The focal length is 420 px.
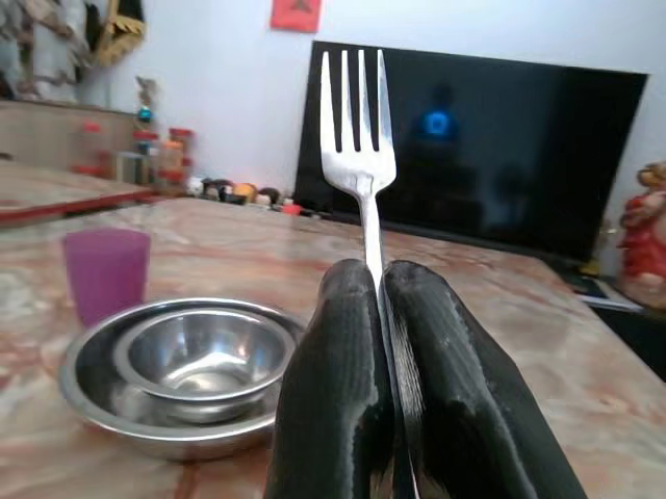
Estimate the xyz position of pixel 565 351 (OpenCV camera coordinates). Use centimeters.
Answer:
(26.3, 12.0, 47.3)

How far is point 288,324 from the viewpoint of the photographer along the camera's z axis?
337 millimetres

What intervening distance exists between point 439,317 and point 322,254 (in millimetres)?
645

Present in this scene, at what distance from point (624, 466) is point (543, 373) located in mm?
119

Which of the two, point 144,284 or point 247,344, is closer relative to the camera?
point 247,344

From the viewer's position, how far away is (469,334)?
66 mm

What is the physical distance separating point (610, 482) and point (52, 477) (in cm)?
34.4

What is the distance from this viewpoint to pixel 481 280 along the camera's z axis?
2.260 ft

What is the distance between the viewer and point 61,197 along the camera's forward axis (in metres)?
0.895

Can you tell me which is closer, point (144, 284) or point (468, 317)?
point (468, 317)

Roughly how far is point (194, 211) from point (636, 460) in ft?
2.686

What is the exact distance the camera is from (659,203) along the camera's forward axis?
4.065 ft

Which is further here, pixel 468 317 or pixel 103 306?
pixel 103 306

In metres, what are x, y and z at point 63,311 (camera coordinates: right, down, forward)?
(-0.263, 0.064, 0.407)

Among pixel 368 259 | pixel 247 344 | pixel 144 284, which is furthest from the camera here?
pixel 144 284

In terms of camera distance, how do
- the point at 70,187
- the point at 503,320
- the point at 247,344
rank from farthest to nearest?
the point at 70,187 → the point at 503,320 → the point at 247,344

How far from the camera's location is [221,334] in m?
0.330

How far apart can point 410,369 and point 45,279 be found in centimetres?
53.1

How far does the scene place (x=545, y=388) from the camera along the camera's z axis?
15.30 inches

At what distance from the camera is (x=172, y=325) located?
1.040 ft

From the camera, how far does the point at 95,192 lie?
965 millimetres

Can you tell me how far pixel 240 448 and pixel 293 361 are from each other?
20.8 cm

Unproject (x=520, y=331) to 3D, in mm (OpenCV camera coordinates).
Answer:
(229, 104, 510)
